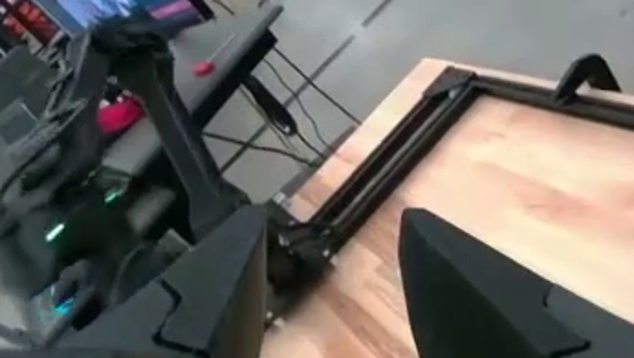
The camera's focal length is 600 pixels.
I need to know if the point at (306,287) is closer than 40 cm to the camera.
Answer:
Nope.
